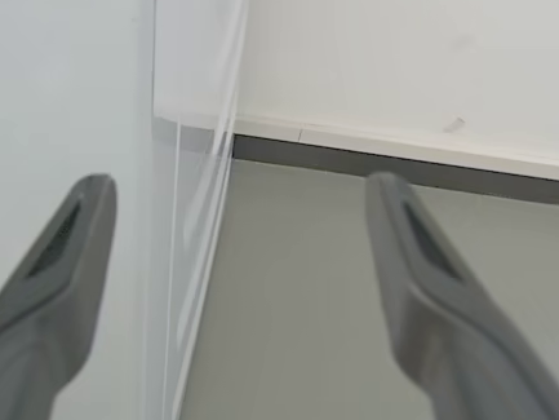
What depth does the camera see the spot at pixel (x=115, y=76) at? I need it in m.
0.217
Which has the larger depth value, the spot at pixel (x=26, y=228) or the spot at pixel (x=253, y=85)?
spot at pixel (x=253, y=85)
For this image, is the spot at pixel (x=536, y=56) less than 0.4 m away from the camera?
No
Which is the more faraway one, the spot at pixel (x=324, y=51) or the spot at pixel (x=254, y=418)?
spot at pixel (x=324, y=51)
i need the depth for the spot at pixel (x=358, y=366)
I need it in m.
0.703
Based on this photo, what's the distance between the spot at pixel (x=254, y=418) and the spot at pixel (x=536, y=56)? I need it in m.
0.573
